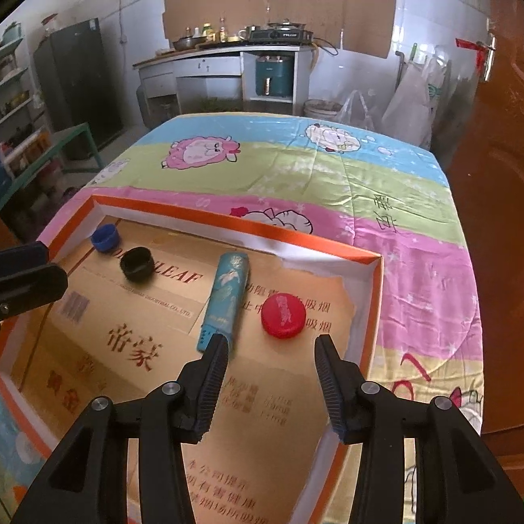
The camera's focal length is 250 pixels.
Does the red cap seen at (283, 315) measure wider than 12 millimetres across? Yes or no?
yes

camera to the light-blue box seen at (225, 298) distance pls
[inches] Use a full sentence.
From where the picture was taken, the light-blue box seen at (225, 298) is about 6.4 inches away.

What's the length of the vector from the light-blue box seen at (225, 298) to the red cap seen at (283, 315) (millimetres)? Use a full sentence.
The red cap seen at (283, 315) lies at a distance from the light-blue box seen at (225, 298) of about 39 millimetres.

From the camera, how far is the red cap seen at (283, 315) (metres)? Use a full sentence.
Along the camera's viewing axis, the red cap seen at (283, 315) is 0.159 metres out.

